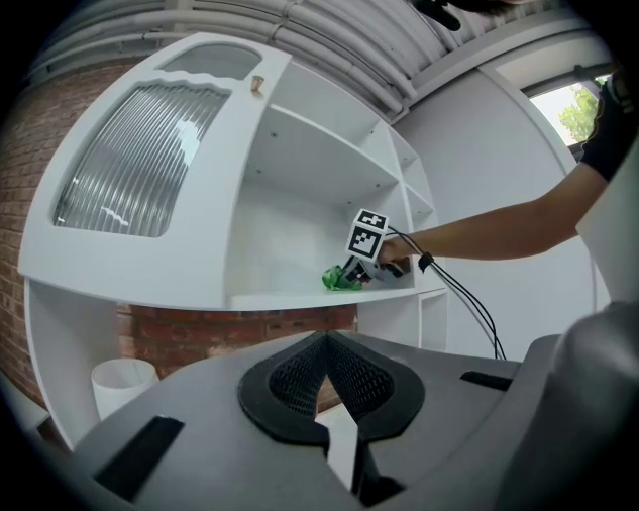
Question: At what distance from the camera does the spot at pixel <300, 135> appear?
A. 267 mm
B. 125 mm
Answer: A

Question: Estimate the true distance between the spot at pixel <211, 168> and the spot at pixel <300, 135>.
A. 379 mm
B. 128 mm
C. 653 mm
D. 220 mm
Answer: D

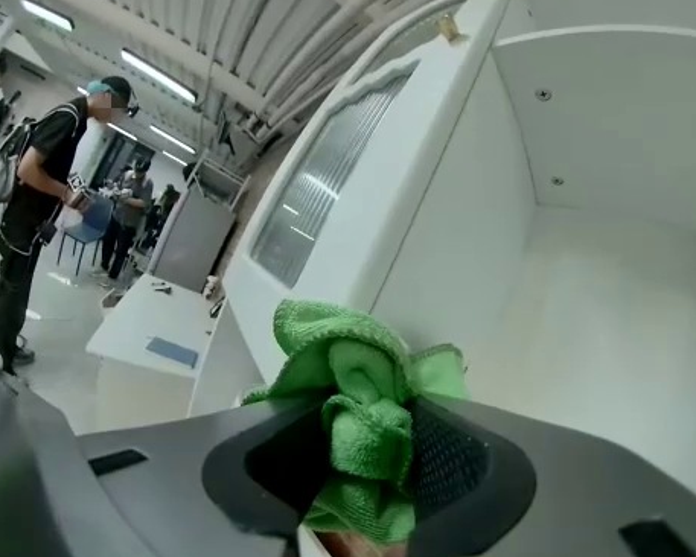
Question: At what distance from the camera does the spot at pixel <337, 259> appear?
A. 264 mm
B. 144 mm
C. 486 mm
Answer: B

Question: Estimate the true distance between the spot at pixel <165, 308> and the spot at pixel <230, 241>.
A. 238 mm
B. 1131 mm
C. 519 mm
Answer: B

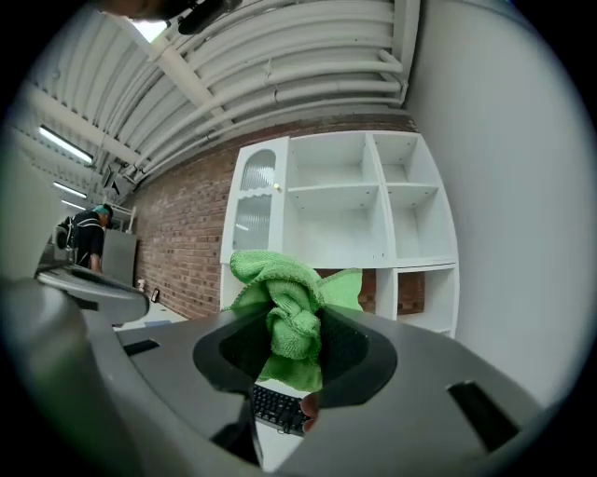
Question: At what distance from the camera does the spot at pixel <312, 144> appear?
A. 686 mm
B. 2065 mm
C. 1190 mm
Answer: A

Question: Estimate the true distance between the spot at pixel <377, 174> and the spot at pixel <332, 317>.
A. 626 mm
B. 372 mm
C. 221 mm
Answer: A

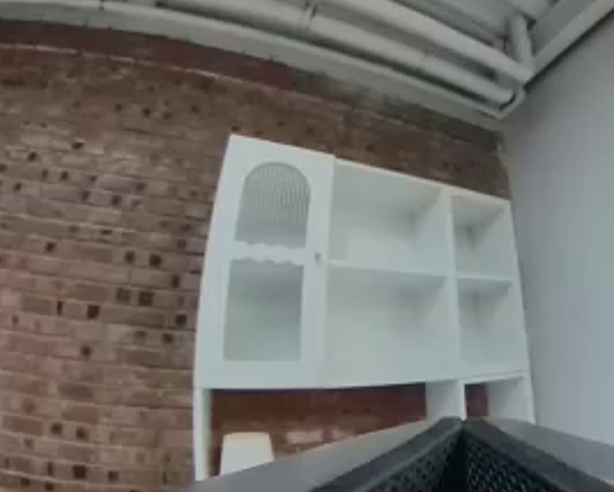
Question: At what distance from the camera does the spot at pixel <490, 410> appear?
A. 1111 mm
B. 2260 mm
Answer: A

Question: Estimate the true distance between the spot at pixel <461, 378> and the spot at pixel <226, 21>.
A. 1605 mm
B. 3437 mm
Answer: A

